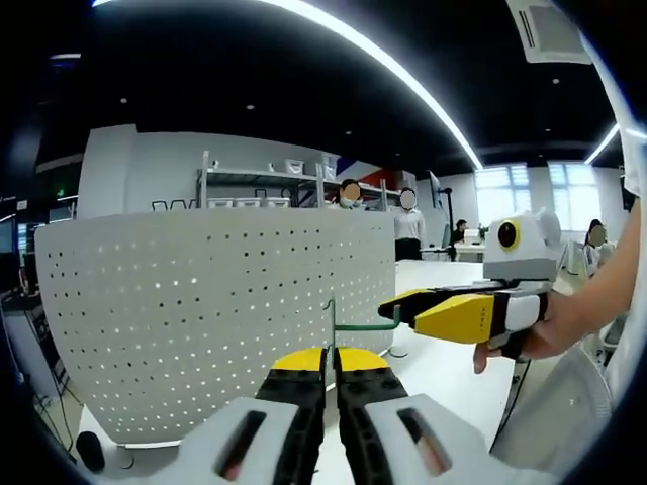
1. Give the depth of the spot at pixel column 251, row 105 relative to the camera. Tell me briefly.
2.08 m or so.
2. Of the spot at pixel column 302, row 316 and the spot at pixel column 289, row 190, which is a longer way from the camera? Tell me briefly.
The spot at pixel column 289, row 190, by depth.
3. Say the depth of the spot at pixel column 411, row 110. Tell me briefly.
The camera is 2.53 m from the spot at pixel column 411, row 110.
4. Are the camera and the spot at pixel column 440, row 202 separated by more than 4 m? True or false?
false
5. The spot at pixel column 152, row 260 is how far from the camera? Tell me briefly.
It's roughly 0.20 m from the lens.
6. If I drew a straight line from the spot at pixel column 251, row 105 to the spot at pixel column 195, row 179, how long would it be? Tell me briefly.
They're about 1.16 m apart.
